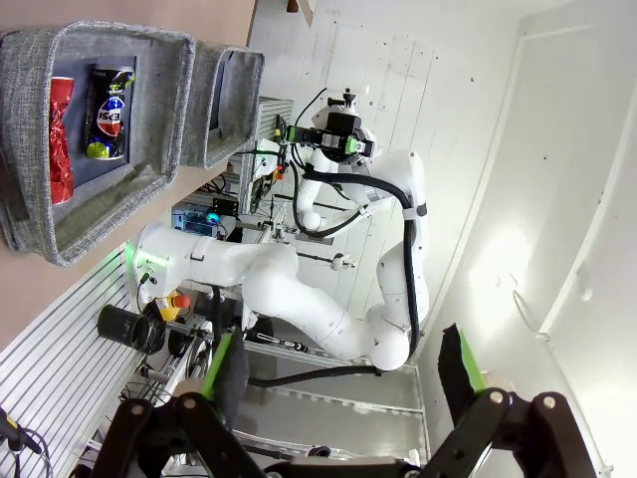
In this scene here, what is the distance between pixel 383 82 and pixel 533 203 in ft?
5.802

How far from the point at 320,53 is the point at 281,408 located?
334.2 cm

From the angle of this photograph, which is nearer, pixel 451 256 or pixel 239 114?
pixel 239 114

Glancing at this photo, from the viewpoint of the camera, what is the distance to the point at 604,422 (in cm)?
127.0

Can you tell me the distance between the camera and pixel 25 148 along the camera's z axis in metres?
0.206

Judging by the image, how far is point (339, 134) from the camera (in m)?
0.630

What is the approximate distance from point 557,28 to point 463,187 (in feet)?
6.200

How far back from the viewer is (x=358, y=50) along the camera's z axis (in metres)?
3.060

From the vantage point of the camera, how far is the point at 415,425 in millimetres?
3148

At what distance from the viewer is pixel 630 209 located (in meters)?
1.401

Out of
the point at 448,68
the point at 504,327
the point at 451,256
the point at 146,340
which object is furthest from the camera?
the point at 451,256

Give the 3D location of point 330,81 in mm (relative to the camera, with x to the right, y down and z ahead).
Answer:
(75, -1566, 3232)

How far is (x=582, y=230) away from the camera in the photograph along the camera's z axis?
70.94 inches

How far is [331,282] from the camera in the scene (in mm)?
4082

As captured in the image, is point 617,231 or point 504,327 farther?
point 504,327

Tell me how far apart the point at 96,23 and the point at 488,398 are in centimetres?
35.2

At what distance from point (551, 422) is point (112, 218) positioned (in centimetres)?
42.4

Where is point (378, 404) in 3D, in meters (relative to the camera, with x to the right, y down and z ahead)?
(0.546, 1.578, 3.291)

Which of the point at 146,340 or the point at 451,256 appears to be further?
the point at 451,256

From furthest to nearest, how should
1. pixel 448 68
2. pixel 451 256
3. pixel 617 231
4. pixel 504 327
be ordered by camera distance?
pixel 451 256
pixel 448 68
pixel 504 327
pixel 617 231

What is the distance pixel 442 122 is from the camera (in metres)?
3.253

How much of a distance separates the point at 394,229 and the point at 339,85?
1.557 meters

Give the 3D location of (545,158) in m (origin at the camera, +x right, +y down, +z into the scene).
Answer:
(1.683, -0.646, 2.318)
